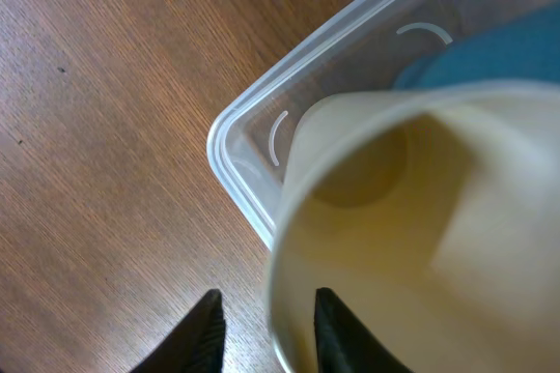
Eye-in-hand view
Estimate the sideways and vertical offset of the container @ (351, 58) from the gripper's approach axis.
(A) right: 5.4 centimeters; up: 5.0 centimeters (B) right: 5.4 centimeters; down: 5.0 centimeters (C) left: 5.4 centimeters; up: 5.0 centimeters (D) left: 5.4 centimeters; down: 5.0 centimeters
A
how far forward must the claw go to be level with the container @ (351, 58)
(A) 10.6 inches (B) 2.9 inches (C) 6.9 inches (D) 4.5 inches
C
